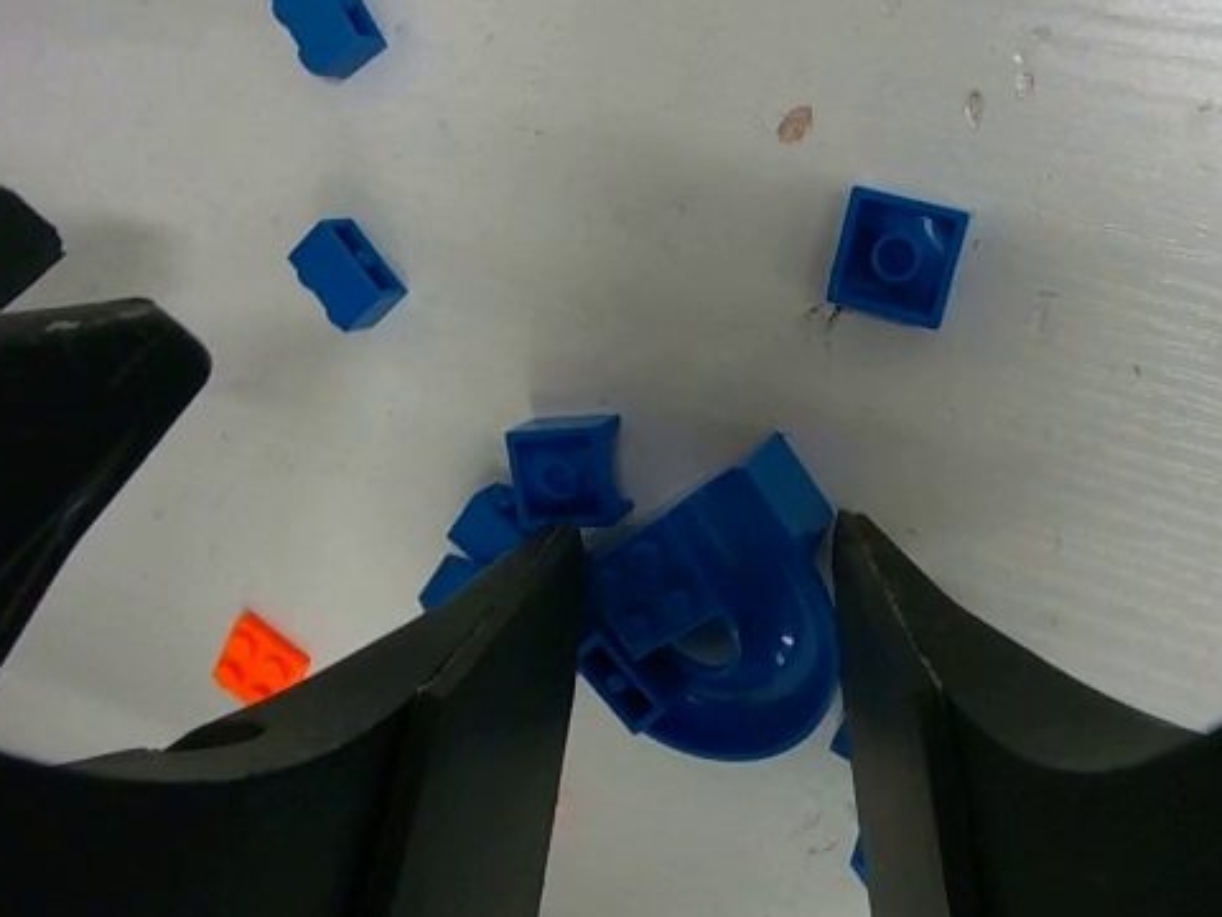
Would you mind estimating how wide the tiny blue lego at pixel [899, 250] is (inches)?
~0.6 in.
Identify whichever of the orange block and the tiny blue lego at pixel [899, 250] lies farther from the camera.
The orange block.
